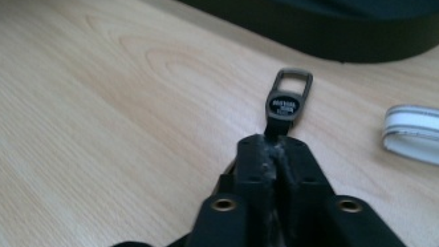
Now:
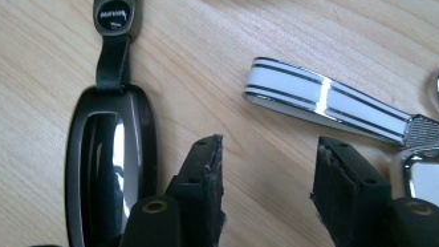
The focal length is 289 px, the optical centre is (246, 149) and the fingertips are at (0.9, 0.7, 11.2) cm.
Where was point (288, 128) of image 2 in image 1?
[427, 174]
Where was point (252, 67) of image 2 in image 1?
[387, 116]
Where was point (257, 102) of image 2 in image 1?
[394, 148]
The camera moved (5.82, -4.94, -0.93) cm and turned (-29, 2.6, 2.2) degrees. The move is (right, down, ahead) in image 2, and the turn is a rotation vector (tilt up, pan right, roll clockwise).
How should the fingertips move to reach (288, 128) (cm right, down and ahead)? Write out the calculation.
Same point in image 1: (427, 174)
Lens distortion: small
Without the rotation = (427, 174) rotated by (29, -2.6, -2.2) degrees = (423, 14)
Shift in x = 423 - 288 = 135 px
Pixels from centre = 423 - 246 = 177 px
Depth = (focal length * move right - pixels from centre * move ahead) / shift = (289 * 5.82 - 177 * (-0.93)) / 135 = (1681.98 - (-164.61)) / 135 = 1846.59 / 135 = 13.7 cm
Right of the camera = (x - centre x) * depth / focal length = (288 - 246) * 13.7 / 289 = 2.0 cm
Down from the camera = (y - centre y) * depth / focal length = (128 - 149) * 13.7 / 289 = -1.0 cm
From the fingertips = (right, down, depth) - fingertips = (2.0, -1.0, 13.7) - (0.9, 0.7, 11.2) = (1.1, -1.7, 2.5) cm
Between the fingers? no
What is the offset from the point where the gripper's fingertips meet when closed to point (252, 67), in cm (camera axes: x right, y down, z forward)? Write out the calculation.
Same point in image 1: (387, 116)
Lens distortion: small
Without the rotation = (387, 116) rotated by (29, -2.6, -2.2) degrees = (395, -61)
Shift in x = 395 - 252 = 143 px
Pixels from centre = 395 - 246 = 149 px
Depth = (focal length * move right - pixels from centre * move ahead) / shift = (289 * 5.82 - 149 * (-0.93)) / 143 = (1681.98 - (-138.57)) / 143 = 1820.55 / 143 = 12.7 cm
Right of the camera = (x - centre x) * depth / focal length = (252 - 246) * 12.7 / 289 = 0.3 cm
Down from the camera = (y - centre y) * depth / focal length = (67 - 149) * 12.7 / 289 = -3.6 cm
From the fingertips = (right, down, depth) - fingertips = (0.3, -3.6, 12.7) - (0.9, 0.7, 11.2) = (-0.6, -4.3, 1.5) cm
Between the fingers? no
